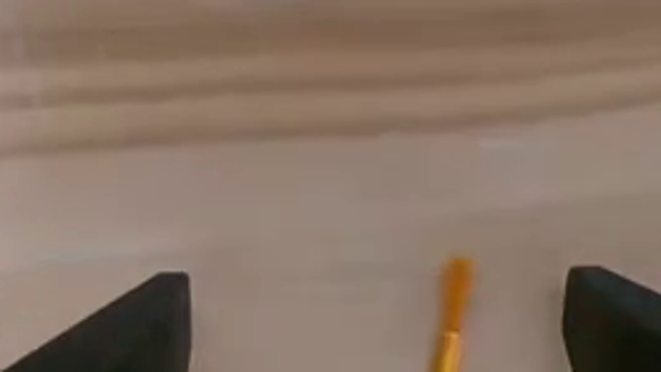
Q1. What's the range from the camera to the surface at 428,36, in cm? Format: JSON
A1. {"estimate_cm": 10.6}

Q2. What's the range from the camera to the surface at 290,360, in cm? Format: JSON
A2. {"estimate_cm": 12.5}

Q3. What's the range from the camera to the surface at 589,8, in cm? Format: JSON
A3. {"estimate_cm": 10.4}

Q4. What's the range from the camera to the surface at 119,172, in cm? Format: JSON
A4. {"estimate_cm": 11.5}

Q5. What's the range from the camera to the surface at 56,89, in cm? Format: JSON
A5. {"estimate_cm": 11.1}

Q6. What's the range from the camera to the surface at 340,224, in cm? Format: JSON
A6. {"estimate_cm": 11.6}

